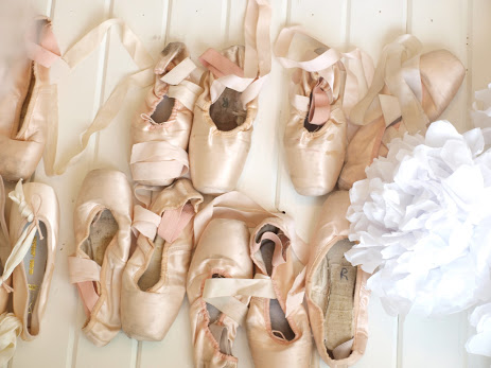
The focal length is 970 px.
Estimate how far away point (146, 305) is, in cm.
120.7
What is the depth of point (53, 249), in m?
1.263
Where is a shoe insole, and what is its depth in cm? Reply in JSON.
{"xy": [339, 296], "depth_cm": 121.9}
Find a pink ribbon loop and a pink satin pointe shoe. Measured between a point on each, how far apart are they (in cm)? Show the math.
Pink ribbon loop: at (320, 103), depth ~ 124.7 cm
Pink satin pointe shoe: at (102, 250), depth ~ 126.9 cm
Offset across the image ~ 34.3 cm
Depth offset = 126.9 - 124.7 = 2.2 cm
Total distance = sqrt(offset across the image**2 + depth offset**2) = sqrt(34.3**2 + 2.2**2) = 34.4 cm
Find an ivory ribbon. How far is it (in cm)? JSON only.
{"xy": [112, 98], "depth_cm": 131.9}
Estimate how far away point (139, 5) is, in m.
1.358
